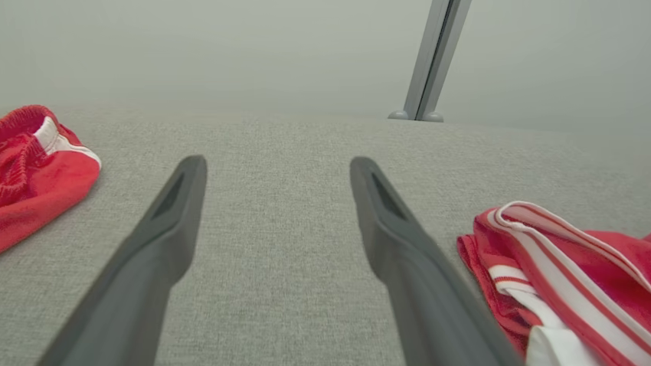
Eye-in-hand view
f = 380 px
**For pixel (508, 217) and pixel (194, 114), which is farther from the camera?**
pixel (194, 114)

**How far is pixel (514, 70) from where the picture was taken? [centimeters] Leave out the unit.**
71.9

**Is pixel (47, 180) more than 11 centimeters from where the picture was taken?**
yes

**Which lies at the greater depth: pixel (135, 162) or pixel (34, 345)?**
pixel (135, 162)

